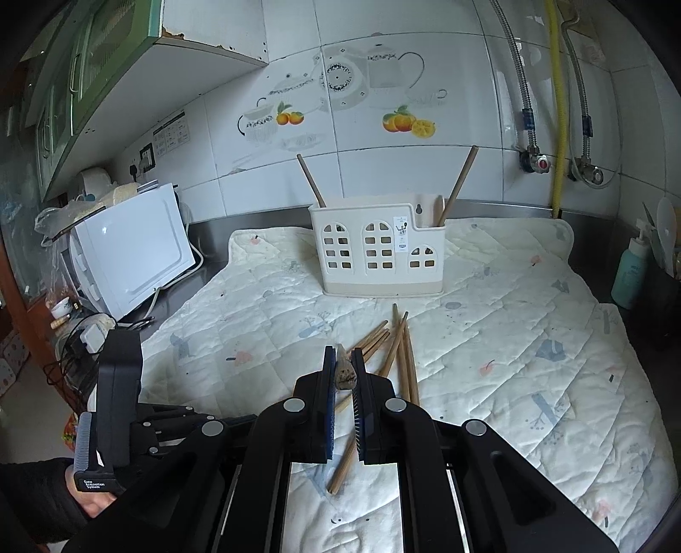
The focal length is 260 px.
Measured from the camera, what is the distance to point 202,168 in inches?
22.94

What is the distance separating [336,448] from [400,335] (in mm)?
153

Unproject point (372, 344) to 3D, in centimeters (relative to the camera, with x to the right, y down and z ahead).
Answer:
(3.9, 6.5, 30.3)

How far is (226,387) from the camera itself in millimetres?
271

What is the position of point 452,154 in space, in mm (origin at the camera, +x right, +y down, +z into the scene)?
(213, -257, 415)

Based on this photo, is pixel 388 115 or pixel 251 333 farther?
pixel 388 115

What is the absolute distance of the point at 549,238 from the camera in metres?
0.388

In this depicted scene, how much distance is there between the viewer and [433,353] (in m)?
0.280

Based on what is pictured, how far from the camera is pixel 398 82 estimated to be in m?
0.370

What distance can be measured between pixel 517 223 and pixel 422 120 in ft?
0.872

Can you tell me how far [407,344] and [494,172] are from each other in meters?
0.381

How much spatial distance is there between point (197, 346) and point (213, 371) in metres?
0.071

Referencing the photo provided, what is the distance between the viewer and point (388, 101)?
0.398 metres

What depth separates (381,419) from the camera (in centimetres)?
7.7

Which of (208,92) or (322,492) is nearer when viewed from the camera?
(322,492)

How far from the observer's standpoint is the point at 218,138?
52.6 centimetres

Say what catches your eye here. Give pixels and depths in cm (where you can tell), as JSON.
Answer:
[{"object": "teal bottle", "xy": [630, 272]}, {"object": "cream utensil holder", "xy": [379, 255], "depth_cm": 36.8}, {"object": "white appliance", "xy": [132, 247], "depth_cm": 45.9}]

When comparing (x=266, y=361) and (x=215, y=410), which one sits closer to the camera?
(x=215, y=410)
